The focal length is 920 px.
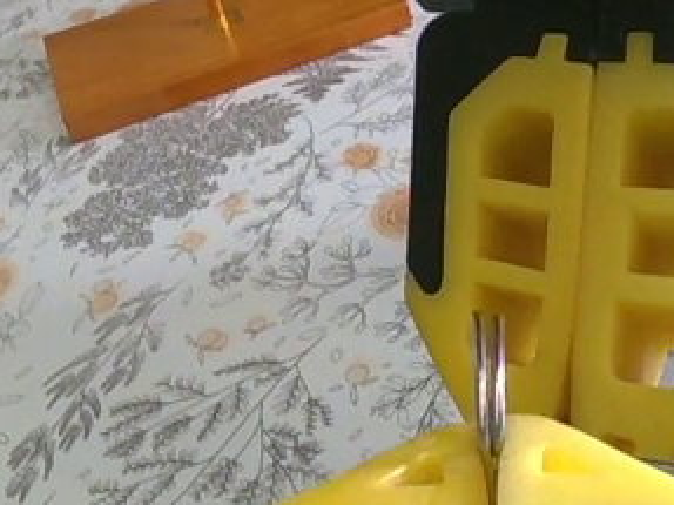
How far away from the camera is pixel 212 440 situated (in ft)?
1.164

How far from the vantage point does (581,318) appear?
0.116m

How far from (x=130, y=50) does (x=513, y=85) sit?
494mm

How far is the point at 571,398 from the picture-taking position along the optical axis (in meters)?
0.118

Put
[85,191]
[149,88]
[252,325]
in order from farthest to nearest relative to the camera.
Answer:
[149,88], [85,191], [252,325]

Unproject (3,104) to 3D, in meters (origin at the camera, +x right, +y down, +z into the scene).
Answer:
(-0.203, -0.093, 0.591)

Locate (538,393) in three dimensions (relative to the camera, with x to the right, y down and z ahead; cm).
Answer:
(2.6, 1.8, 12.0)

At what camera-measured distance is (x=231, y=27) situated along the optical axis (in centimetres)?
57.4

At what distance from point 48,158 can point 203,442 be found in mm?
240

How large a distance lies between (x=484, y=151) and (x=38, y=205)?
41.2cm

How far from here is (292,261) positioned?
1.379 ft

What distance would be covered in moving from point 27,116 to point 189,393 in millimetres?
273

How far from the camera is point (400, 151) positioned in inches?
18.34

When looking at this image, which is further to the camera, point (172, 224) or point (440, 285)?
point (172, 224)

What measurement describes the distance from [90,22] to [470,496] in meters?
0.593

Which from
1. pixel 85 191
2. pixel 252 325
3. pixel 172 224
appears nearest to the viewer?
pixel 252 325

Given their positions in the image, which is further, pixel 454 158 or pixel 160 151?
pixel 160 151

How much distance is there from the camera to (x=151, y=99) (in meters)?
0.537

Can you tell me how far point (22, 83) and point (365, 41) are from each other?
223mm

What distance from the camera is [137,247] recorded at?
453mm

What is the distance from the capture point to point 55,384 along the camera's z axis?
1.297 feet

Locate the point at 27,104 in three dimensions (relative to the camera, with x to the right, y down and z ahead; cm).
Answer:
(-18.7, -9.2, 58.4)

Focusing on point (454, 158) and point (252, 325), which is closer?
point (454, 158)
